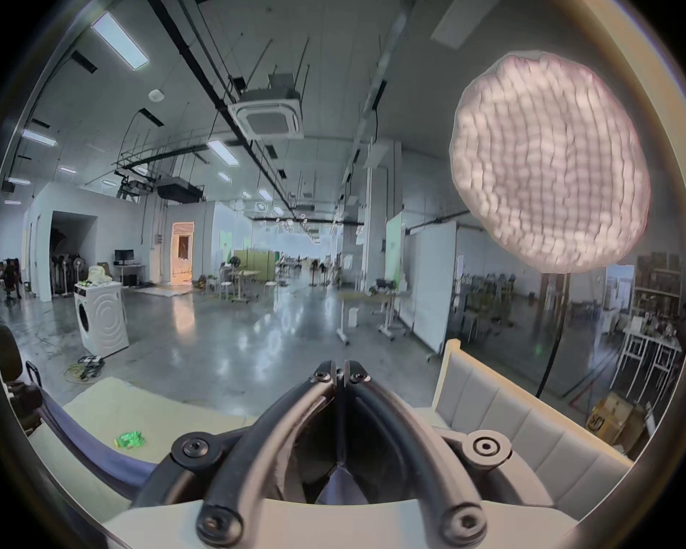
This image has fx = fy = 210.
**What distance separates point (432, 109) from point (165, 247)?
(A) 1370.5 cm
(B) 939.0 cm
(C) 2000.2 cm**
(B)

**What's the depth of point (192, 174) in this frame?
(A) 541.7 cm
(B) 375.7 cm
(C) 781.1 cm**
(A)

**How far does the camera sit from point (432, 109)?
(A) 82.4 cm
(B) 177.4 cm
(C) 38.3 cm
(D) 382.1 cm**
(D)

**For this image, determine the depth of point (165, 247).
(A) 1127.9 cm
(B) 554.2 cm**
(B)

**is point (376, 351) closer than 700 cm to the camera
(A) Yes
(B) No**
(A)

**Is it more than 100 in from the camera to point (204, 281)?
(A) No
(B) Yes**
(B)

